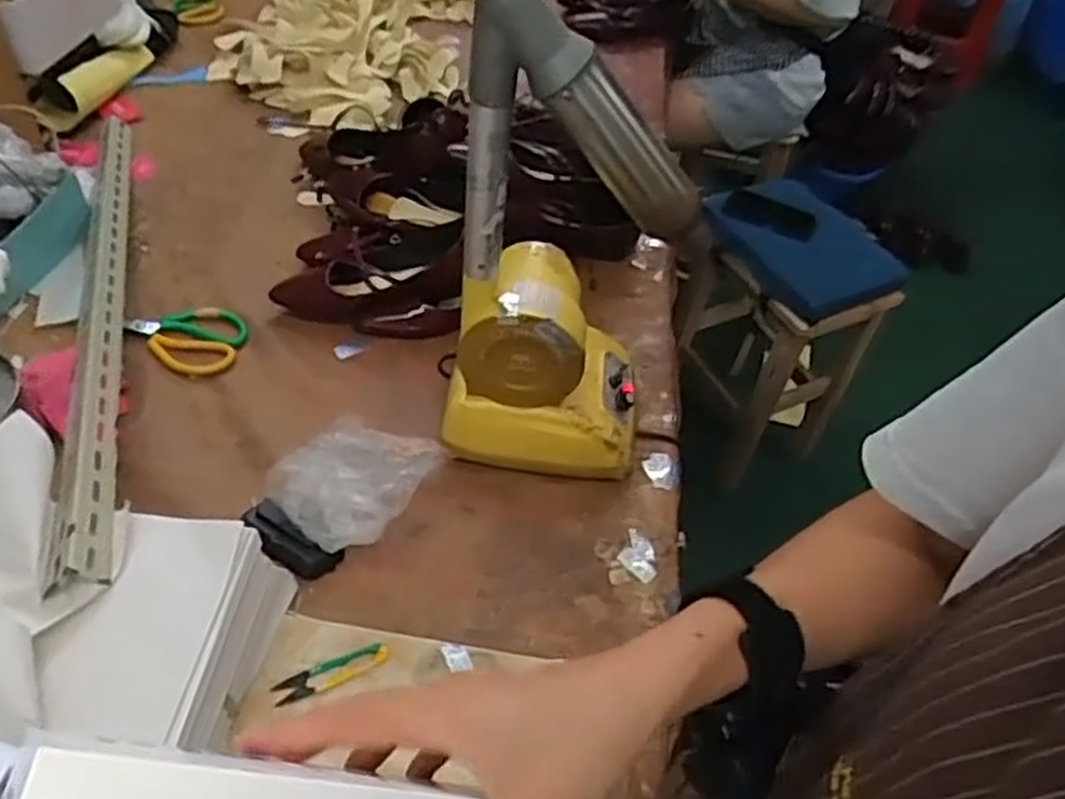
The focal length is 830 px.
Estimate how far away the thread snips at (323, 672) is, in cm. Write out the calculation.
Edges: (275, 702), (389, 654)
Real span ≈ 10.7 cm
Apparent span = sqrt((389 - 275)^2 + (702 - 654)^2) = 124 px
Depth = focal length * real span / apparent span = 830 * 10.7 / 124 = 71.6 cm
